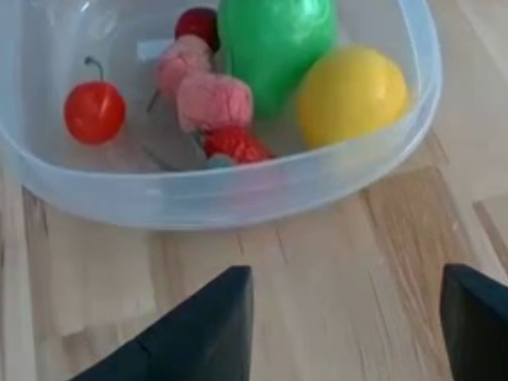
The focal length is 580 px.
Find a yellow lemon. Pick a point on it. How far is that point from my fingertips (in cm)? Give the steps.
Where the fingertips would meet: pixel (357, 291), depth ≈ 10.9 cm
Yellow lemon: pixel (353, 89), depth ≈ 21.7 cm
Ahead = object depth - fingertip depth = 21.7 - 10.9 = 10.8 cm
Right of the fingertips ≈ 0.9 cm
Down from the fingertips ≈ -5.7 cm
Total distance = √(ahead² + right² + down²) = √(10.8² + 0.9² + (-5.7)²) = 12.2 cm
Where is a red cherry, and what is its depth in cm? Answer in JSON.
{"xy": [200, 18], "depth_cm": 24.8}
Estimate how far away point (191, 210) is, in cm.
19.2
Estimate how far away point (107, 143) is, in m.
0.25
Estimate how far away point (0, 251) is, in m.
0.22
